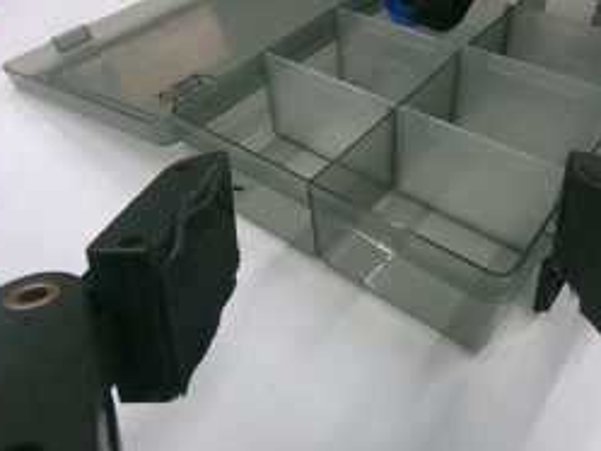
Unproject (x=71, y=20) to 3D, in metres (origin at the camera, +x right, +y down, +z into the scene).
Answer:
(-0.141, -0.128, 0.338)

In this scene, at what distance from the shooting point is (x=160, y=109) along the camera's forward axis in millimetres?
261

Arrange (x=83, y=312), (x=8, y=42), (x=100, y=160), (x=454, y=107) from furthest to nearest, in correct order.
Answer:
(x=8, y=42) > (x=100, y=160) > (x=454, y=107) > (x=83, y=312)

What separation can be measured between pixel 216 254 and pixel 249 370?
3.08 inches

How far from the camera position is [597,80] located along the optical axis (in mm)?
217

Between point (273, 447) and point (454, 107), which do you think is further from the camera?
point (454, 107)

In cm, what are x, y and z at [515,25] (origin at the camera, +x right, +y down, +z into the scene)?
(9.9, -9.2, 22.9)

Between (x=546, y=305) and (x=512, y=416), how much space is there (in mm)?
36

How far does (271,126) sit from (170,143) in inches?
1.77

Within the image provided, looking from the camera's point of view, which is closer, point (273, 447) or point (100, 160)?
point (273, 447)

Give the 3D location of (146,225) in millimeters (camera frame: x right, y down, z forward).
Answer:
(-22, 0, 81)

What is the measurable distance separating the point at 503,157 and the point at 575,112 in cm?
5.0

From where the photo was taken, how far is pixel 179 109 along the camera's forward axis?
0.624 ft

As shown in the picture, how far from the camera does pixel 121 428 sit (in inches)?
6.15

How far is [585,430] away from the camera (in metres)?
0.14

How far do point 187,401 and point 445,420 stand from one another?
0.07 metres

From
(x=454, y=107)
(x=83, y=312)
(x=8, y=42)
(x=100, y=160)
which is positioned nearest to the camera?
(x=83, y=312)

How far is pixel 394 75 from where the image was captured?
0.23 metres

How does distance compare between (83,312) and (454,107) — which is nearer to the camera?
(83,312)

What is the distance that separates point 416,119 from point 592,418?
0.11 meters

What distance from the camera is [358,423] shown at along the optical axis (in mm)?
149

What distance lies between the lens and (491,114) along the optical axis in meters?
0.21

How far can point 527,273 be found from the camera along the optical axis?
0.450ft
